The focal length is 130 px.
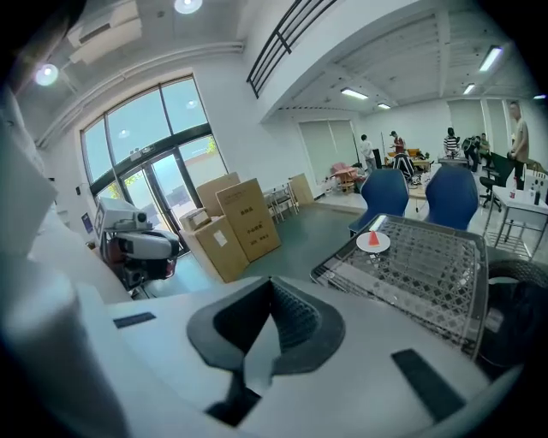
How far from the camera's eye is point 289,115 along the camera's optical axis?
331.9cm

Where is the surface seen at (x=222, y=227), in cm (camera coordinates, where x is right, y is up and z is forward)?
(-62.9, -13.5, 150.7)

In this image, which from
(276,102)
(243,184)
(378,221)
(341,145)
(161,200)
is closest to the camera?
(378,221)

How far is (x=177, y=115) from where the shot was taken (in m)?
2.235

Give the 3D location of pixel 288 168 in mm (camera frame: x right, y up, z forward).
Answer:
(416, 1420, 3589)

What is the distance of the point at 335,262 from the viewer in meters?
0.515

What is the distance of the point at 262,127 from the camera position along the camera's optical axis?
305.1 cm

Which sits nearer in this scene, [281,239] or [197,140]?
[281,239]

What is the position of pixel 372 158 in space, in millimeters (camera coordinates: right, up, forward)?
(3442, 2047, 3647)

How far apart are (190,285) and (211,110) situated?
3.793 meters

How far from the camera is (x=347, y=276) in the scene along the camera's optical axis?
42.9 centimetres

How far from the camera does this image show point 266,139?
3162 millimetres

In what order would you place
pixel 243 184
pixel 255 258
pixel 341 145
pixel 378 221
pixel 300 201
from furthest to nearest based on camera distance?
pixel 341 145, pixel 300 201, pixel 255 258, pixel 243 184, pixel 378 221

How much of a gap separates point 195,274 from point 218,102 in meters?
3.932

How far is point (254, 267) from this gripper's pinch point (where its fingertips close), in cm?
176.8

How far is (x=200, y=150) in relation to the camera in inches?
109.00

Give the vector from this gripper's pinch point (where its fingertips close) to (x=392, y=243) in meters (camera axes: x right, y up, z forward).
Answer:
(0.562, -0.071, 0.363)

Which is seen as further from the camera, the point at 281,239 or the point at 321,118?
the point at 321,118

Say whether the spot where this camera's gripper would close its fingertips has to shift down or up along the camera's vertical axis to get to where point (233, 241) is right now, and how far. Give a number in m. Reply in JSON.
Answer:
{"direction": "down", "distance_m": 0.271}

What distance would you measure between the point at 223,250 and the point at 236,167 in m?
2.232

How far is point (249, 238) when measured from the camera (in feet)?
5.855

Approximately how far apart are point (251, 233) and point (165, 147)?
3008mm

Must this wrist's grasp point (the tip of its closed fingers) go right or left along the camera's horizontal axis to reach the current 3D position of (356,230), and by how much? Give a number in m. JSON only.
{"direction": "right", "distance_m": 0.722}

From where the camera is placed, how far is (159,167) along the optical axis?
240.4cm

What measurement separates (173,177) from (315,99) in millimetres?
4392

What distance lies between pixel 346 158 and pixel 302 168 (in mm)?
2629

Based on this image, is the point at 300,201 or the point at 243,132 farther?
the point at 300,201
